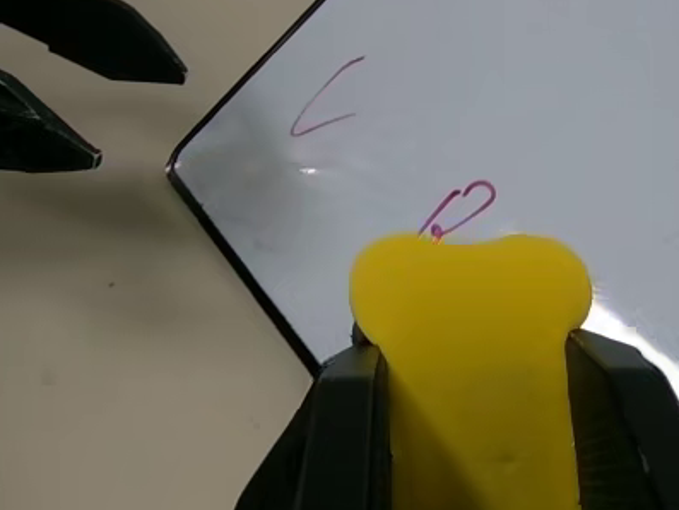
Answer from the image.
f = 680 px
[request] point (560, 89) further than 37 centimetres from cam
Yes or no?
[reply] No.
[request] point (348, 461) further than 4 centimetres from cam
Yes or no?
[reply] Yes.
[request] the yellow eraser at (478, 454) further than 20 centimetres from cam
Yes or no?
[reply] No.
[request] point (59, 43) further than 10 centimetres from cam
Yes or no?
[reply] Yes.
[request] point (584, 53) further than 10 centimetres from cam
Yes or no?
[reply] Yes.
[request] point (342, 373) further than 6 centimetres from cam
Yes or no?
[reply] Yes.
